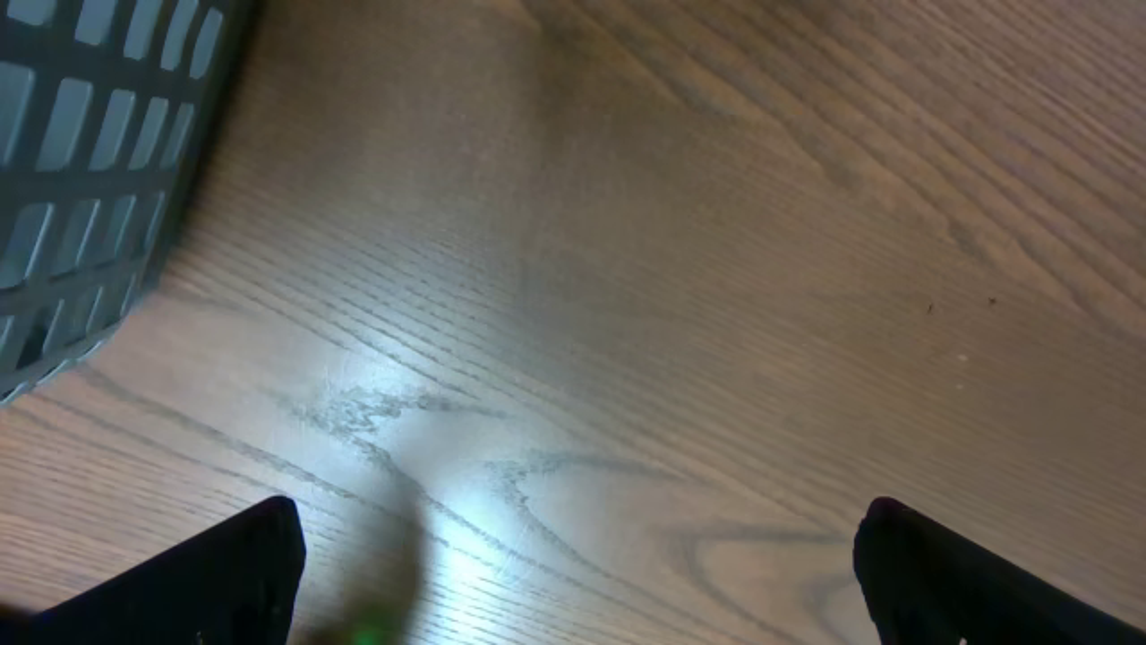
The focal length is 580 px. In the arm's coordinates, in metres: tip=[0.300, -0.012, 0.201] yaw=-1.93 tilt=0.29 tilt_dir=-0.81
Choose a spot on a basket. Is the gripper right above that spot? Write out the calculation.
Basket: at (81, 163)
Where the gripper would land: (522, 311)
Gap right in the image ≈ -0.131 m
Gap up in the image ≈ 0.063 m
Image right, in the arm's axes = (cos(yaw), sin(yaw)) = (cos(-1.93), sin(-1.93)) = (-0.352, -0.936)
Image up, in the arm's axes = (-sin(yaw), cos(yaw)) = (0.936, -0.352)
Move = gap right × image right + gap up × image up = -0.131 × (-0.352, -0.936) + 0.063 × (0.936, -0.352) = (0.105, 0.100) m
New position = tip + move = (0.300, -0.012) + (0.105, 0.100) = (0.405, 0.088) m
Distance to move = √(0.105² + 0.100²) = 0.145 m
Lined up (within 0.02 m)? 0.145 ≥ 0.02, so no
